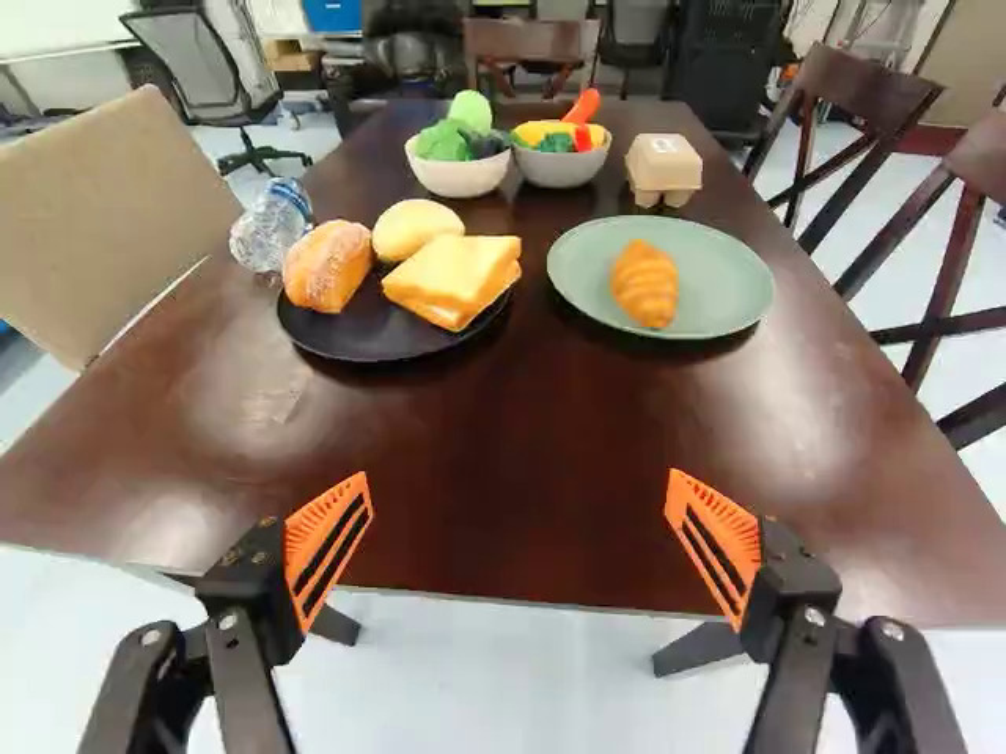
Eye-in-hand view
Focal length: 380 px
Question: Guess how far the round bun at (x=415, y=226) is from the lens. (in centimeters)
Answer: ~43.3 centimeters.

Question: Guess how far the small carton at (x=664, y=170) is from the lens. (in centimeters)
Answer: ~53.3 centimeters.

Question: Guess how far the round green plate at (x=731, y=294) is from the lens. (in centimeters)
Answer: ~41.7 centimeters.

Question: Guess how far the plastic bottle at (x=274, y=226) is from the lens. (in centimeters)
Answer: ~43.3 centimeters.

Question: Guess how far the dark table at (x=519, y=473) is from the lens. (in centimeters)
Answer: ~28.2 centimeters.

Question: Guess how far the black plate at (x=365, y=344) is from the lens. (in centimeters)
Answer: ~37.0 centimeters.

